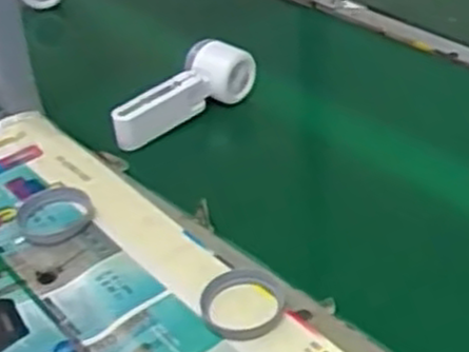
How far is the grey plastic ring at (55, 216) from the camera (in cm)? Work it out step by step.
Edges: (15, 217), (94, 217)
True size ≈ 6.5 cm
Size in pixels = 94 − 15 = 79 px
Focal length ≈ 780 px
Depth = focal length × true size ÷ size in pixels = 780 × 6.5 ÷ 79 = 64.2 cm
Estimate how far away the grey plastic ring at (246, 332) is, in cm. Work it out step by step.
Edges: (199, 304), (286, 304)
True size ≈ 6.2 cm
Size in pixels = 286 − 199 = 87 px
Depth = focal length × true size ÷ size in pixels = 780 × 6.2 ÷ 87 = 55.6 cm
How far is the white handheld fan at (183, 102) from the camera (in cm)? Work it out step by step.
Edges: (112, 124), (254, 59)
True size ≈ 15.7 cm
Size in pixels = √((254 − 112)² + (124 − 59)²) = 156 px
Depth = focal length × true size ÷ size in pixels = 780 × 15.7 ÷ 156 = 78.5 cm
